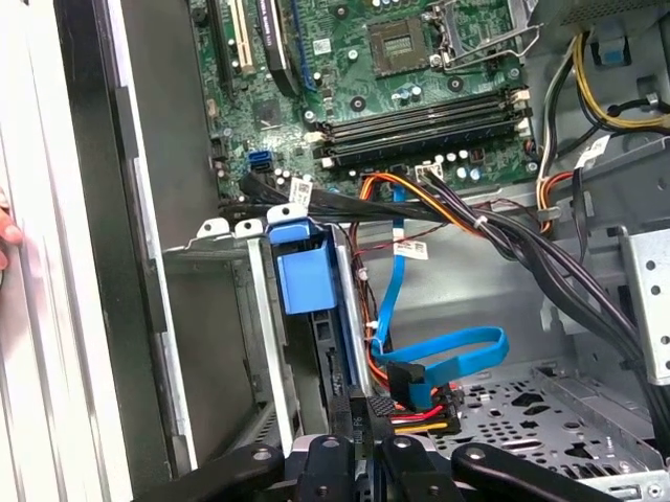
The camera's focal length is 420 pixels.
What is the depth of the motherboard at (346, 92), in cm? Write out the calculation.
Real size ≈ 24.6 cm
Endpoints: (205, 100), (523, 84)
Size in pixels = √((523 - 205)² + (100 - 84)²) = 318 px
Depth = focal length × real size / size in pixels = 420 × 24.6 / 318 = 32.5 cm
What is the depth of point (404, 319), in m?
0.337
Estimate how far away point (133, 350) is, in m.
0.172
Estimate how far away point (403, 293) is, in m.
0.337
